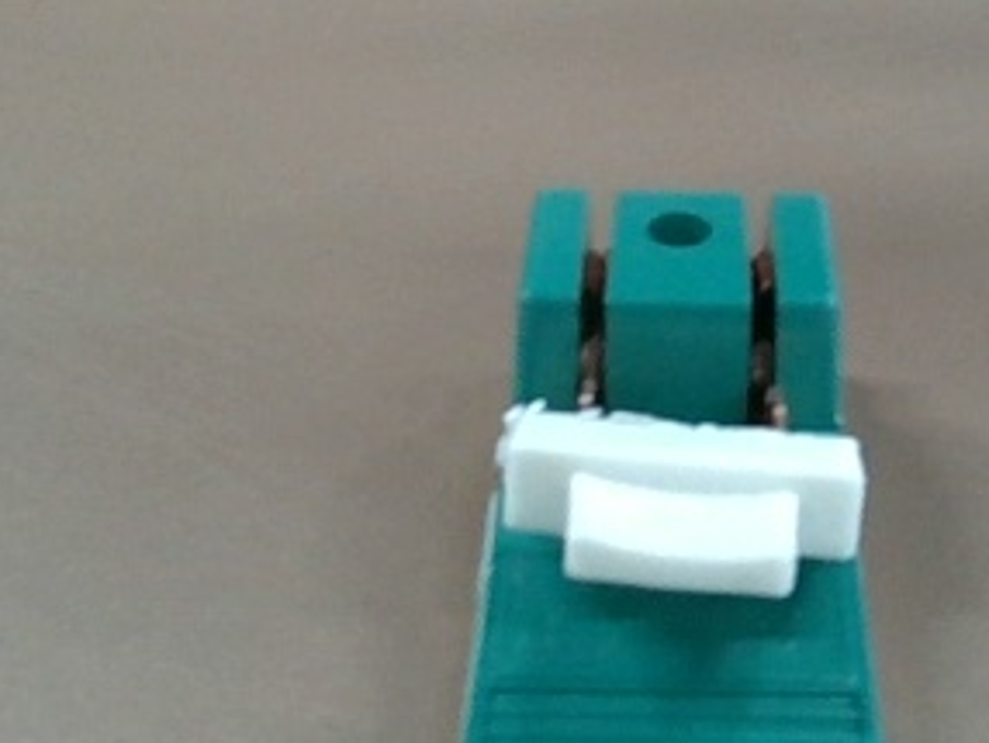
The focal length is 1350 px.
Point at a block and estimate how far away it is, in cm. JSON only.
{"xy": [672, 720], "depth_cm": 13.8}
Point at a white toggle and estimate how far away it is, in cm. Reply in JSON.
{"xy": [686, 502], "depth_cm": 13.9}
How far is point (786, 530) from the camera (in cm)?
13.7
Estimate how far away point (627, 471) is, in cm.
14.1
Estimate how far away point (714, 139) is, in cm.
30.1
